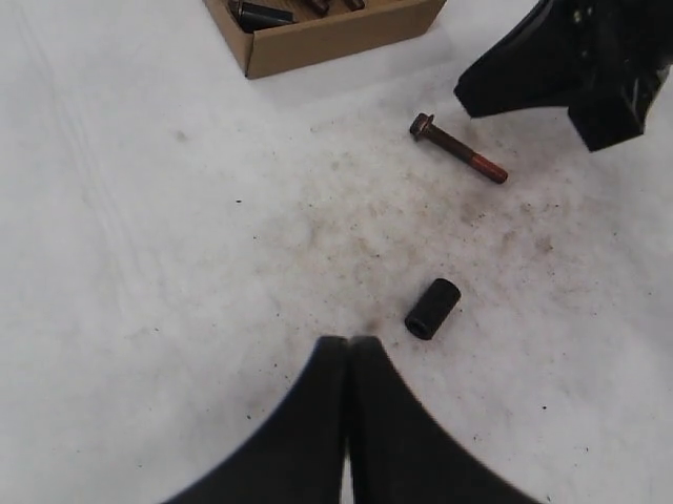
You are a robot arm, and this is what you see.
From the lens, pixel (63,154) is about 29 centimetres away.
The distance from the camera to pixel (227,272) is 29 centimetres.
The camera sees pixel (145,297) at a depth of 27 centimetres.
